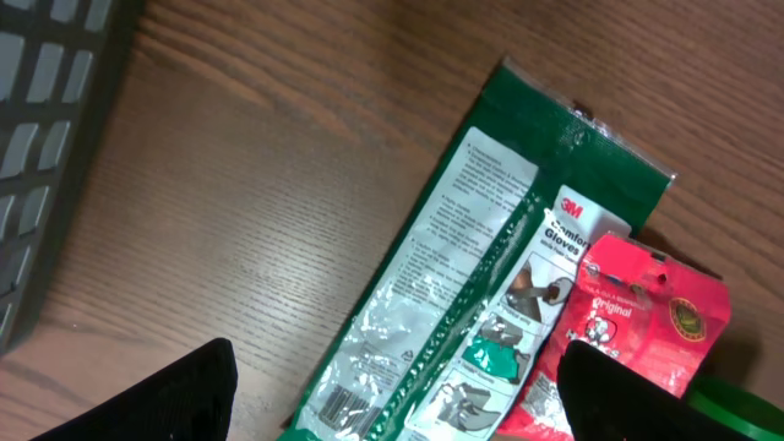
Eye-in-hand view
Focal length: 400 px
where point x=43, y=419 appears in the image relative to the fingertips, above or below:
below
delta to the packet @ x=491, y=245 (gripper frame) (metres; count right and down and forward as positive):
(0.06, 0.05, 0.15)
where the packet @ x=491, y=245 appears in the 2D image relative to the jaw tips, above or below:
above
